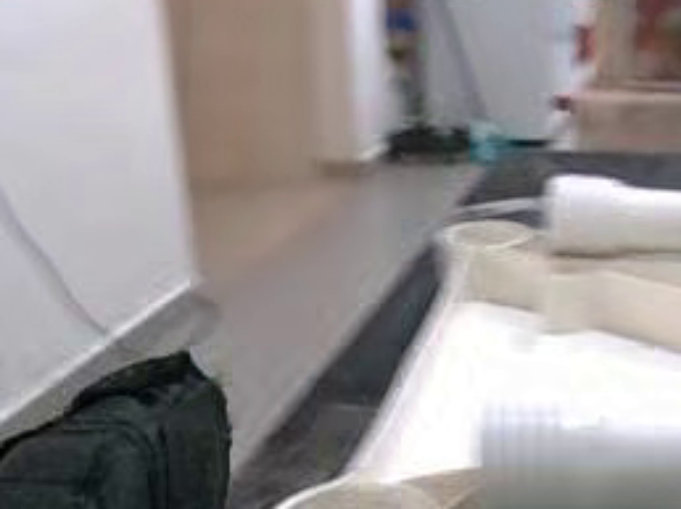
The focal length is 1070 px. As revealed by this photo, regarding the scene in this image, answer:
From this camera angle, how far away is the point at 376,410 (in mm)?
495

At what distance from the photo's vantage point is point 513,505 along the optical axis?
11.48 inches

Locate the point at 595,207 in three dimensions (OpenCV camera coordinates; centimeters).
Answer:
(13.8, -2.6, 57.4)

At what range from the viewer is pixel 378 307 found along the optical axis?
0.63 meters

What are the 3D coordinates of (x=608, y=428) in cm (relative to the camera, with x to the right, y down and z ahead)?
(7.5, 4.9, 29.5)

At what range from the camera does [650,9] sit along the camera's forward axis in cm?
130.6

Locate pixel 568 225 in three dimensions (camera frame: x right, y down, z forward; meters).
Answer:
(0.123, -0.016, 0.573)

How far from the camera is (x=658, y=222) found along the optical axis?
55.8cm

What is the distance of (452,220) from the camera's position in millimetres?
765

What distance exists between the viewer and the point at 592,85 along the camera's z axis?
1373mm

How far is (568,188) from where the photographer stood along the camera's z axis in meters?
0.58

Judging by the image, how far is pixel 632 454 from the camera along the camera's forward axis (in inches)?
11.31
